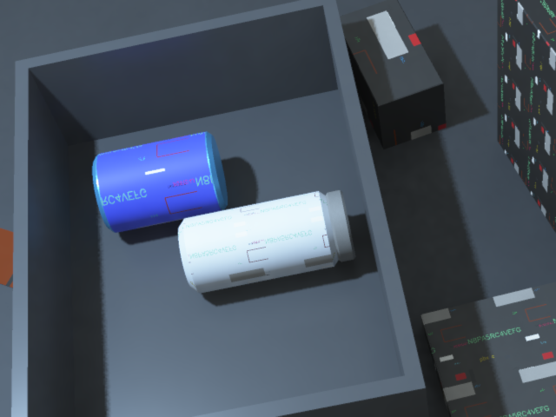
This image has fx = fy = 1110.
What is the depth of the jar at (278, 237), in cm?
94.0
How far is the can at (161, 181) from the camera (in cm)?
99.9
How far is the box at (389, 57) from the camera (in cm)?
107.8
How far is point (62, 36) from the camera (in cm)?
120.5
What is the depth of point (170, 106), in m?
1.083
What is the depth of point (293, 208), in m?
0.941
